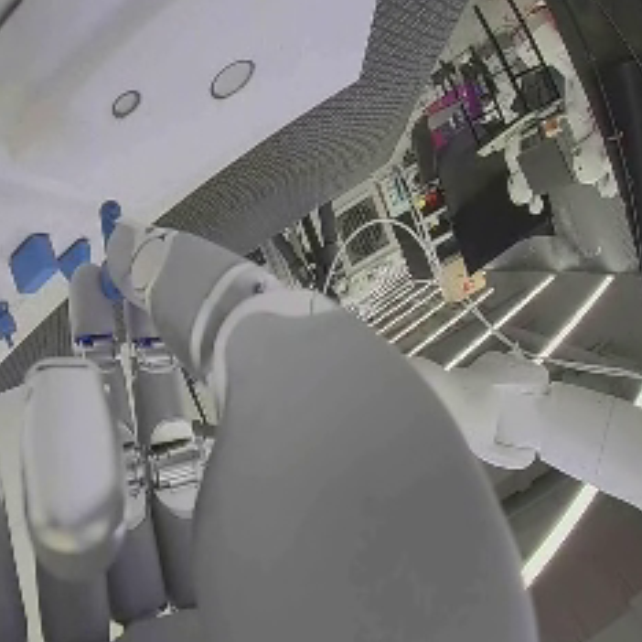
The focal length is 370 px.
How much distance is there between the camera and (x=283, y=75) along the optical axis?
18.6 centimetres

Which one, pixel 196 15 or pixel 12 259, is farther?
pixel 12 259

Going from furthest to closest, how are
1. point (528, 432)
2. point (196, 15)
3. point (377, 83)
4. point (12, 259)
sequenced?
1. point (528, 432)
2. point (377, 83)
3. point (12, 259)
4. point (196, 15)

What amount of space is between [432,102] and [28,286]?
262.0 cm

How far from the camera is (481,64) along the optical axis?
2278mm

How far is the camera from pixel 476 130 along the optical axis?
90.10 inches

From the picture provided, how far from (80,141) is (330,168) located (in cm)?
37.1

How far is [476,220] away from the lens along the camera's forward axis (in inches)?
111.02

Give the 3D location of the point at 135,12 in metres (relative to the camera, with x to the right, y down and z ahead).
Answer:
(-0.050, -0.077, 0.089)

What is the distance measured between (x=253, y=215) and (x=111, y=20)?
1.195ft

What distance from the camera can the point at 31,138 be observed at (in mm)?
99

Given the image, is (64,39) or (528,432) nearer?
(64,39)

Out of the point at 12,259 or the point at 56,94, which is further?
the point at 12,259

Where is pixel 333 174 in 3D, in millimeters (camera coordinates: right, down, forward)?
(21, -160, 501)

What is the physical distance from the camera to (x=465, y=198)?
2788 millimetres

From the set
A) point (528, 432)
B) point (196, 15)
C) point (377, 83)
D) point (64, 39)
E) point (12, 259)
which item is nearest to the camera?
point (64, 39)

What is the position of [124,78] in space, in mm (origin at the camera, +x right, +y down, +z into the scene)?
(-65, -72, 110)

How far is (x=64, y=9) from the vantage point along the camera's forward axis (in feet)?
0.227

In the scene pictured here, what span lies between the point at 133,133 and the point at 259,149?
14.3 cm

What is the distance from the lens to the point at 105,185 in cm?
16.1

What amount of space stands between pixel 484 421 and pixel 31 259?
444 mm

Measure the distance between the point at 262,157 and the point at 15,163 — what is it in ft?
0.696

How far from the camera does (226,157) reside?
0.782 ft
